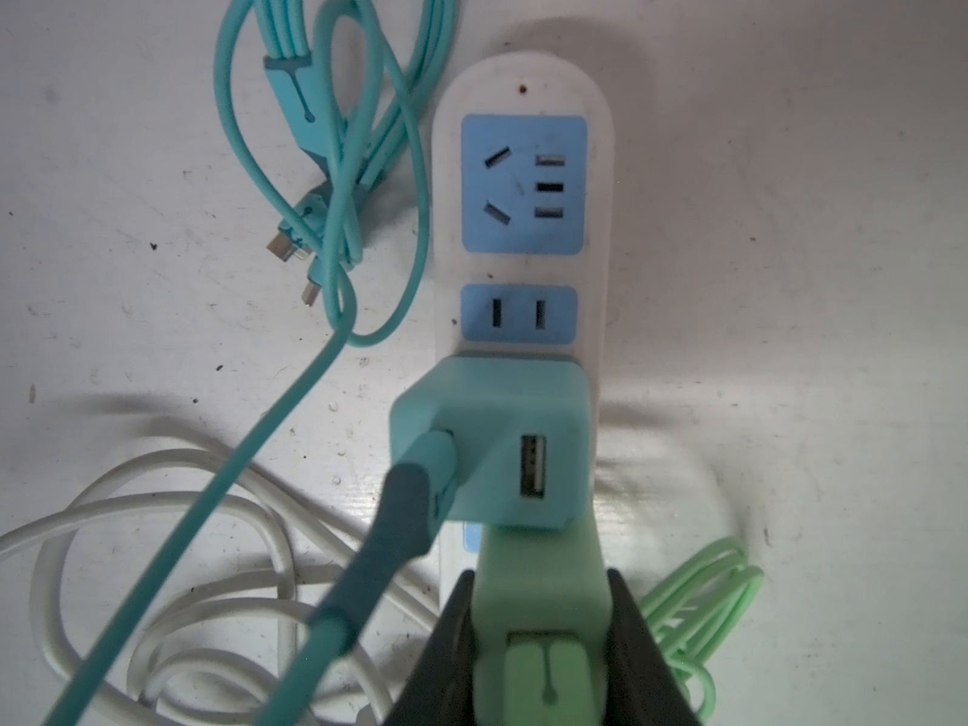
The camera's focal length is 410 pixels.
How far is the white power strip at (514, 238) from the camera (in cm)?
11.4
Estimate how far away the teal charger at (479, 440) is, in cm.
8.4
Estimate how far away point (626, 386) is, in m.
0.150
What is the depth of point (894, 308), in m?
0.140
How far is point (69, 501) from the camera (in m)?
0.171
